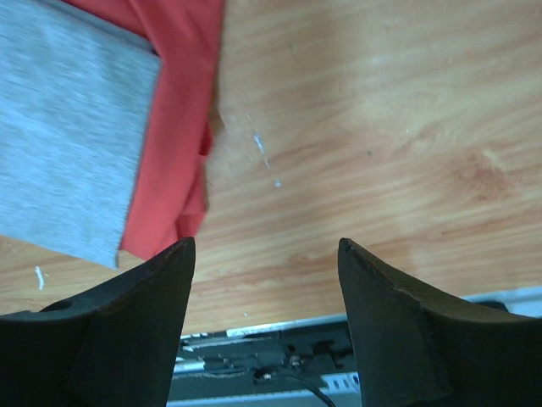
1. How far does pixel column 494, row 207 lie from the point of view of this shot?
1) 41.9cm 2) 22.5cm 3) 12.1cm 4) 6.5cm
2) 22.5cm
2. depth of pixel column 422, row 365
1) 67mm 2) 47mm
1) 67mm
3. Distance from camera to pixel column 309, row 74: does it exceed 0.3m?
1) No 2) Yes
1) No
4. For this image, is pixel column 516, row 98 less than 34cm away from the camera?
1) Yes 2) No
1) Yes
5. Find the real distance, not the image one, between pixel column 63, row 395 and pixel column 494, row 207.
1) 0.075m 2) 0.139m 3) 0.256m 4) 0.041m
3) 0.256m
